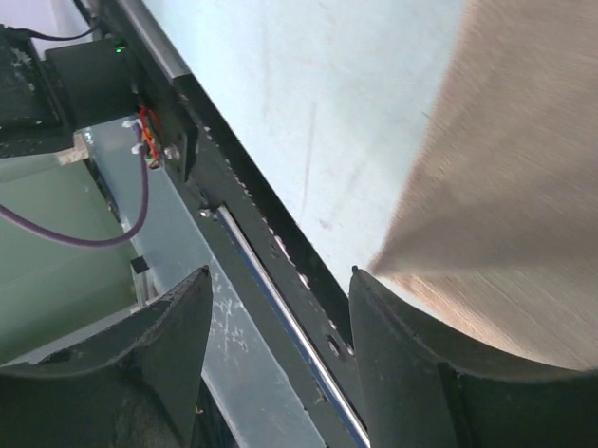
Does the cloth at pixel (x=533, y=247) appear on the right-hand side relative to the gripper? Yes.
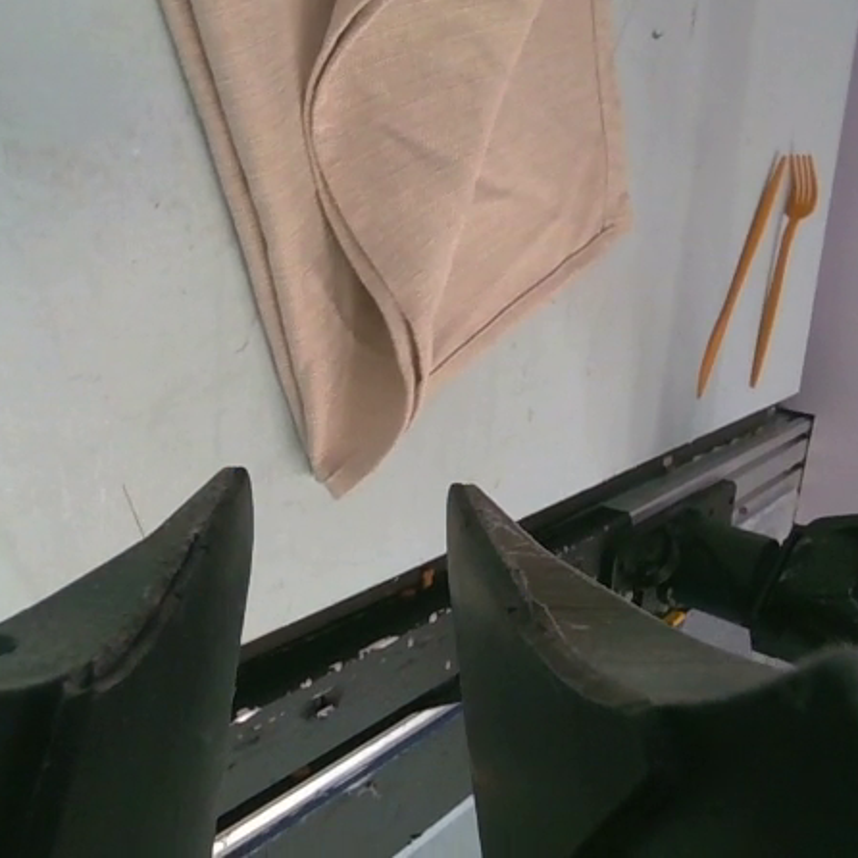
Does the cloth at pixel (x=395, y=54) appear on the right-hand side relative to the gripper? Yes.
